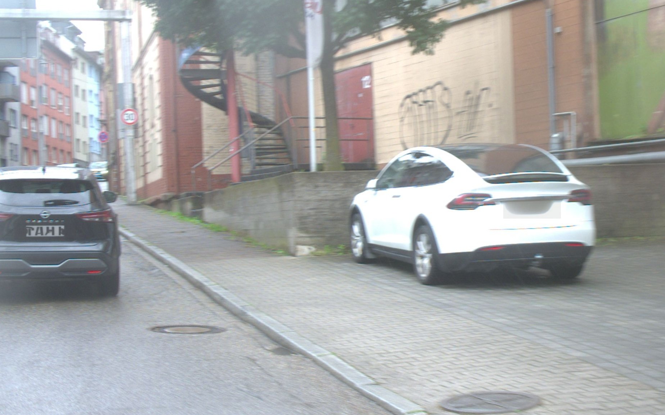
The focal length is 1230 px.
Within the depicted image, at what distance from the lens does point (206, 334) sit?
12736 mm

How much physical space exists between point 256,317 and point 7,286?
2.87 metres

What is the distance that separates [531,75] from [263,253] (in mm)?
7468

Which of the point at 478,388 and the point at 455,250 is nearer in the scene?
the point at 478,388

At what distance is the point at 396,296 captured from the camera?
14807mm

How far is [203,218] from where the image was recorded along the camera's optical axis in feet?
103

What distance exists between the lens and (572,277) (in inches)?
578

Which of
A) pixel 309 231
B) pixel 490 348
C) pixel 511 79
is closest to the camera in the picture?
pixel 490 348

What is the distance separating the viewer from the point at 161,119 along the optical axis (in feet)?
137

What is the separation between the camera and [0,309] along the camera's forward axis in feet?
47.1

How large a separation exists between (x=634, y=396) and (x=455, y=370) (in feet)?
5.51

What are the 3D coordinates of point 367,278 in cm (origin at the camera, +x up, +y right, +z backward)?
(-97, 48, -1697)

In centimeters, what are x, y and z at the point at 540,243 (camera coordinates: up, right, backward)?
(-40, 234, -1394)

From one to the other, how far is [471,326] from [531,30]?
563 inches

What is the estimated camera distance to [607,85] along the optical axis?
2342cm

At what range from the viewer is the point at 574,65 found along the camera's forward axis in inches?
944

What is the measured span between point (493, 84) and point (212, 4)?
826 cm

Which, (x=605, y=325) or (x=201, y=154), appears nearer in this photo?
(x=605, y=325)

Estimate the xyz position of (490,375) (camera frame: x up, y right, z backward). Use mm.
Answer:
(-1308, 1234, -9651)

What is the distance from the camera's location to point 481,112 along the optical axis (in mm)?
27176

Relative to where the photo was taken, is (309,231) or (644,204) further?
(644,204)

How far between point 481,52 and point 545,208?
1360cm

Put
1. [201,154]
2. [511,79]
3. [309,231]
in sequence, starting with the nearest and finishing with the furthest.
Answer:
[309,231], [511,79], [201,154]
